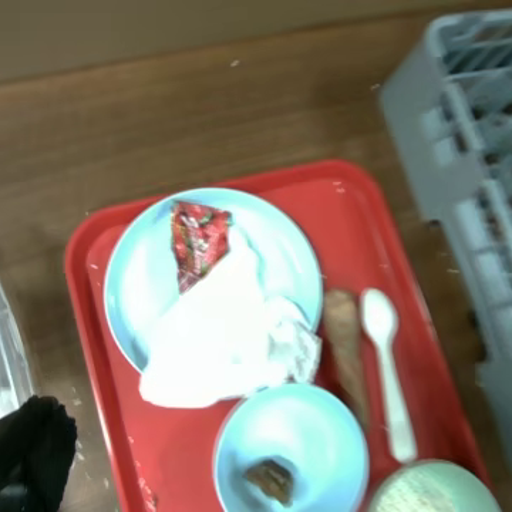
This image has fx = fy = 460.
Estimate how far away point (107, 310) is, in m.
0.370
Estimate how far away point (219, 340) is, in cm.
38.8
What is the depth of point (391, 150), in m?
0.490
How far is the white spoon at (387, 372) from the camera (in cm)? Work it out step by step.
Physical span ≈ 15.5 cm
Edge pixels: (375, 289), (400, 461)
Apparent span = √((400 − 375)² + (461 − 289)²) = 174 px
Depth = focal length × physical span / apparent span = 460 × 15.5 / 174 = 41.0 cm
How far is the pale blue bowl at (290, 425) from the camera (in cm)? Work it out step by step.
Physical span ≈ 11.7 cm
Edge pixels: (216, 448), (366, 448)
Apparent span = 366 − 216 = 150 px
Depth = focal length × physical span / apparent span = 460 × 11.7 / 150 = 35.9 cm
